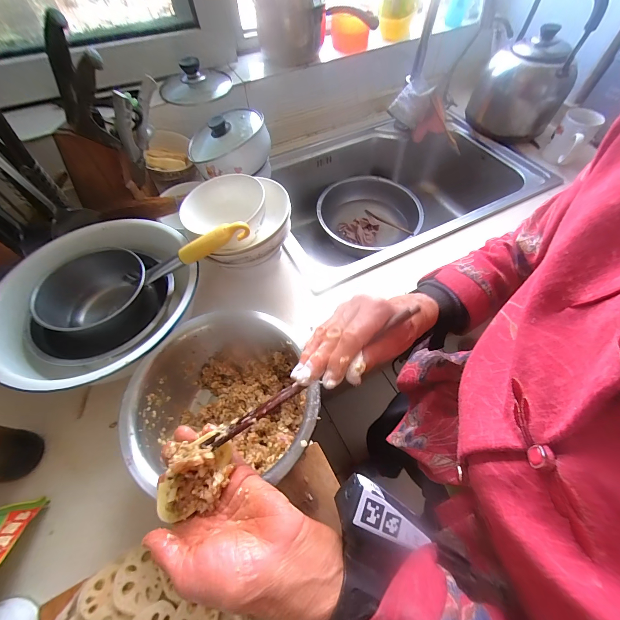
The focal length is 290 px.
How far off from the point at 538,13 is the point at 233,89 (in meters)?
0.73

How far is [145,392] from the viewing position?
1.207 feet

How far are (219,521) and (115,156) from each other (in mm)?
581

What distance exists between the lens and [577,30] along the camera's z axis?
0.63 m

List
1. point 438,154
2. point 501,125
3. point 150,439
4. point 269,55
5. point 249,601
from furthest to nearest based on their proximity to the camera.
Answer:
point 438,154
point 501,125
point 269,55
point 150,439
point 249,601

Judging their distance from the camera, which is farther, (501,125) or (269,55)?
(501,125)

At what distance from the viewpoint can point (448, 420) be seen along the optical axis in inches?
13.20

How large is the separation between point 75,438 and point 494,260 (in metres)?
0.62

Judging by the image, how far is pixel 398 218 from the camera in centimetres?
91.2

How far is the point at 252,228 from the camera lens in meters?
0.46

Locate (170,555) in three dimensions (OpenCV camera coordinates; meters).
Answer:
(-0.095, 0.168, 0.198)

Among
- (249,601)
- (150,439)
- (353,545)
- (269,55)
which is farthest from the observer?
(269,55)

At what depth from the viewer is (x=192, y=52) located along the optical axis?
25.09 inches

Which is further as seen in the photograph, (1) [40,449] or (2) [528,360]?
(1) [40,449]

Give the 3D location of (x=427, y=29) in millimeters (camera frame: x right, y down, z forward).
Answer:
(285, -680, 699)

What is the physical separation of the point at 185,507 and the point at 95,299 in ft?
1.35

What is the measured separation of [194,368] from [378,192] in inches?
29.82

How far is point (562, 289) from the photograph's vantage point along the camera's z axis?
7.03 inches

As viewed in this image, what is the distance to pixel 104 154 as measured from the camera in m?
0.50

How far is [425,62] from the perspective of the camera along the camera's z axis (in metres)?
0.78

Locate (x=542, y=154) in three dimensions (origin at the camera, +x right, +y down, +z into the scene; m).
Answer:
(0.615, -0.413, 0.766)

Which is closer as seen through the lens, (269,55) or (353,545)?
(353,545)

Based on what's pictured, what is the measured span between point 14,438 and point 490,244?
674 millimetres
